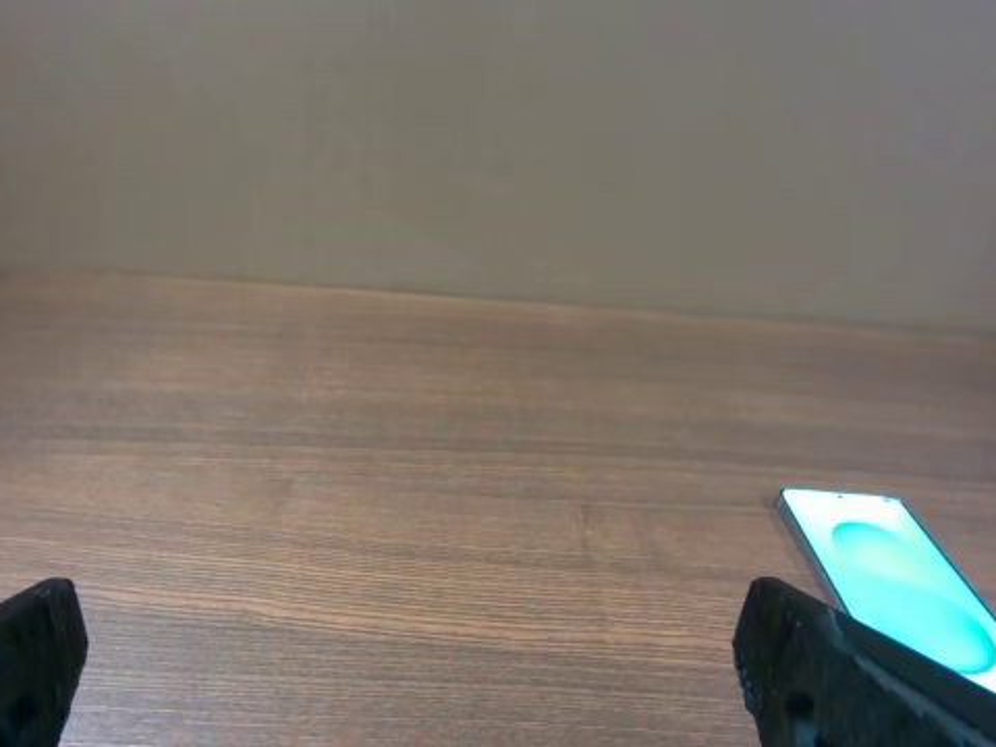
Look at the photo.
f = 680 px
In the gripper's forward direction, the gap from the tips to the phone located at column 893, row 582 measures 7.1 in.
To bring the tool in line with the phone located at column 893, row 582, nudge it right.
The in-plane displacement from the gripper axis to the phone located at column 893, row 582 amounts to 9.3 in to the right and 6.5 in down.
